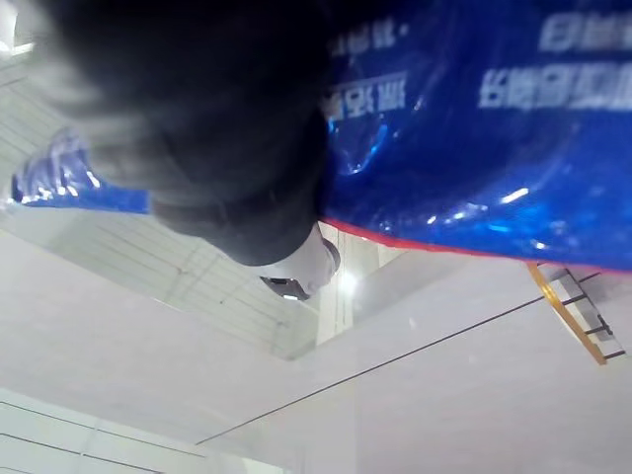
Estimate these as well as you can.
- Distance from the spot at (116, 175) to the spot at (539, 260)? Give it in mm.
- 92 millimeters
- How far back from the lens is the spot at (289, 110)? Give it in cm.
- 6 centimeters
